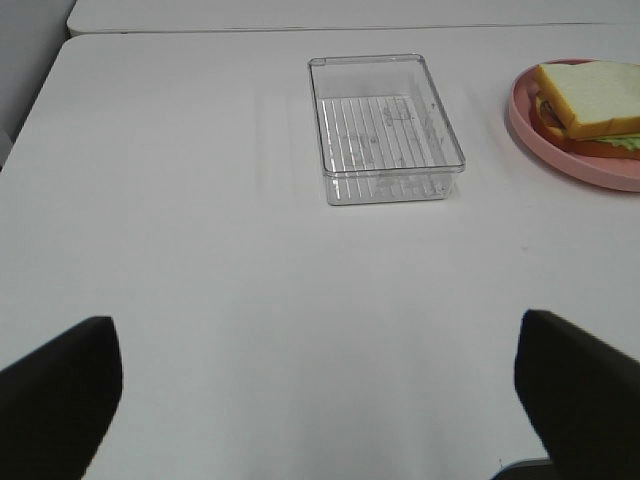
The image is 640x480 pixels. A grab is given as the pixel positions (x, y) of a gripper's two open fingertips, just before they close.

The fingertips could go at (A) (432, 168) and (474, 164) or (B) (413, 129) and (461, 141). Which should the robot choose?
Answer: B

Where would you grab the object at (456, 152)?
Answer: [[307, 141], [331, 139]]

